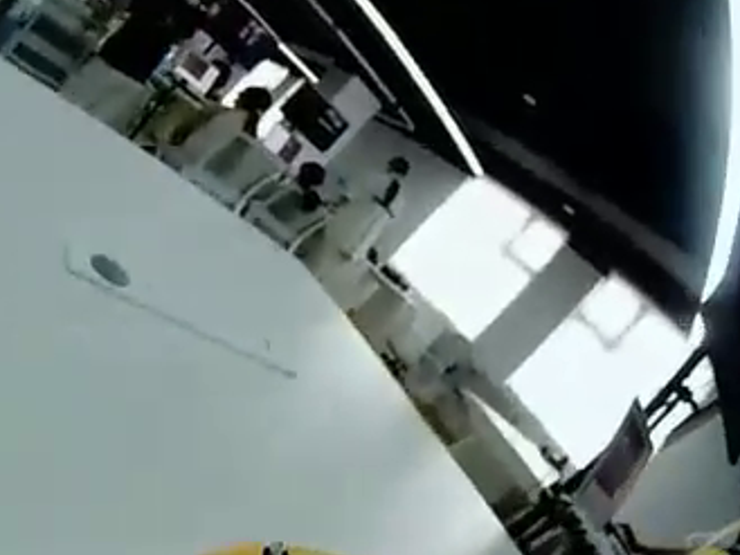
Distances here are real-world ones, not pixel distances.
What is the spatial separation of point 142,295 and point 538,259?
210.36 inches

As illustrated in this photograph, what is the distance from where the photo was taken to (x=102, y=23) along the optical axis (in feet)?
6.76

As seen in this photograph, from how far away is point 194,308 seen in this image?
457mm

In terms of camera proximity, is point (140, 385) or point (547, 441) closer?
point (140, 385)

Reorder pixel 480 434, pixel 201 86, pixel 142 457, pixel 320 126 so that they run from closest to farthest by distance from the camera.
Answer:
pixel 142 457 < pixel 480 434 < pixel 201 86 < pixel 320 126

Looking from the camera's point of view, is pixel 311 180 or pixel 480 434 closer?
pixel 480 434

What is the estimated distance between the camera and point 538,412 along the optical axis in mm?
4596

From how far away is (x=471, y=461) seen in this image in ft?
7.21

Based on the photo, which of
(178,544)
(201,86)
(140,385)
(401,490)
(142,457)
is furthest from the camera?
(201,86)

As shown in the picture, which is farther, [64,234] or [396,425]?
[396,425]

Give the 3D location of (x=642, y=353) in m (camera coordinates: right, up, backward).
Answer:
(2.928, -0.704, -4.422)

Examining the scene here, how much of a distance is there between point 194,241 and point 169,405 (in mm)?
394

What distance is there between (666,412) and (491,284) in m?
3.75

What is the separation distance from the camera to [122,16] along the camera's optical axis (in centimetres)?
207.5

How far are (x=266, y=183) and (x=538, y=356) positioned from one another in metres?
3.46

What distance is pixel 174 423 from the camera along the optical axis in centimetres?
28.0

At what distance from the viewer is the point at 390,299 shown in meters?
4.94

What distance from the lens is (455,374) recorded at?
480.3 centimetres

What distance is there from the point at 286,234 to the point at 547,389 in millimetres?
3137

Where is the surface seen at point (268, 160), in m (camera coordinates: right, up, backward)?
(-0.580, 0.702, -2.733)

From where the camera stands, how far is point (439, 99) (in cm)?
483.4

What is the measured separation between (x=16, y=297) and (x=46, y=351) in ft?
0.15

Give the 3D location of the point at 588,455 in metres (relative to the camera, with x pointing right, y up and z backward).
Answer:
(2.288, -1.691, -4.240)
